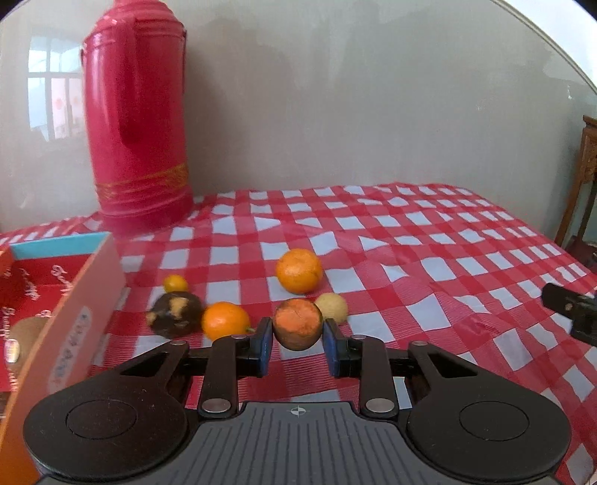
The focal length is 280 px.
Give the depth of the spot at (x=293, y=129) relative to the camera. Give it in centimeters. 44.8 cm or so.
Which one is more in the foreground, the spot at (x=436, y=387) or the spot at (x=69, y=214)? Should be the spot at (x=436, y=387).
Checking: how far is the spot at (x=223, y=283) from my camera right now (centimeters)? Approximately 25.2 cm.
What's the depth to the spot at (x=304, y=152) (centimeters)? Roughly 47.3 cm from the viewpoint.
